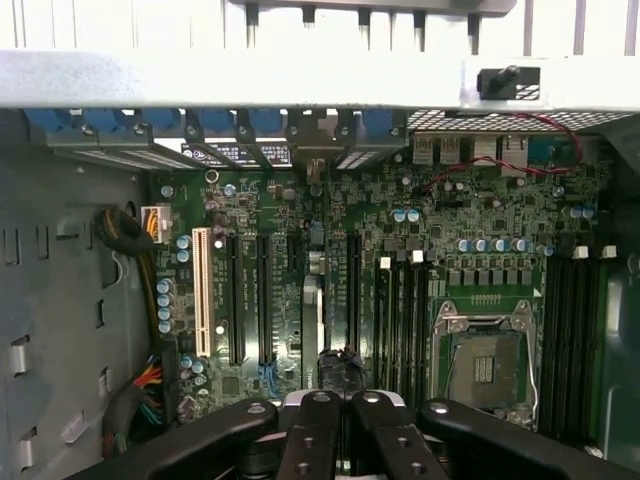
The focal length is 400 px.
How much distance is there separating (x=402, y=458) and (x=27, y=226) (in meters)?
0.162

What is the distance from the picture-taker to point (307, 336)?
209mm

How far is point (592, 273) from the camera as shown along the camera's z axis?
0.917 feet

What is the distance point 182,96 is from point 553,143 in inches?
9.81

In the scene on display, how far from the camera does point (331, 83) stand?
11.6 cm

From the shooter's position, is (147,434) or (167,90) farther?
(147,434)

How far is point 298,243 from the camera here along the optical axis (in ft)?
0.879

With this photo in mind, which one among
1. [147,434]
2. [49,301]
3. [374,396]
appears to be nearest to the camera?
[374,396]

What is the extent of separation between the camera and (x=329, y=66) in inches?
4.56

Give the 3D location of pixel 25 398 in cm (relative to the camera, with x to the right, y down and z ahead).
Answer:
(-11.6, 6.1, 15.4)

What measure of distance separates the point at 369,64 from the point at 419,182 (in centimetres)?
16.4

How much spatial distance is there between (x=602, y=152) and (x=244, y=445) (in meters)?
0.305

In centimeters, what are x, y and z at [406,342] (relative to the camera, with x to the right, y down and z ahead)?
(6.2, 6.9, 27.9)

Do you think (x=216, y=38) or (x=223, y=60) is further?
(x=216, y=38)

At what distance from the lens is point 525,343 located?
28.3 centimetres

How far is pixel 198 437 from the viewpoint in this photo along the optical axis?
3.40 inches

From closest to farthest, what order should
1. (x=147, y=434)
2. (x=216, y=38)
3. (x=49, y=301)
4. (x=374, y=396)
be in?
(x=374, y=396), (x=49, y=301), (x=147, y=434), (x=216, y=38)

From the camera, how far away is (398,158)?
0.849 feet

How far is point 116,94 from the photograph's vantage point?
4.49 inches

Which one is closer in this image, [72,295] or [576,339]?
[72,295]

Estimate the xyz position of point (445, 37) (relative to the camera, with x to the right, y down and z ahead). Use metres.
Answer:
(0.091, -0.150, 0.282)

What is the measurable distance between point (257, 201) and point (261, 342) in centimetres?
9.7

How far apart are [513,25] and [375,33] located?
10.1cm
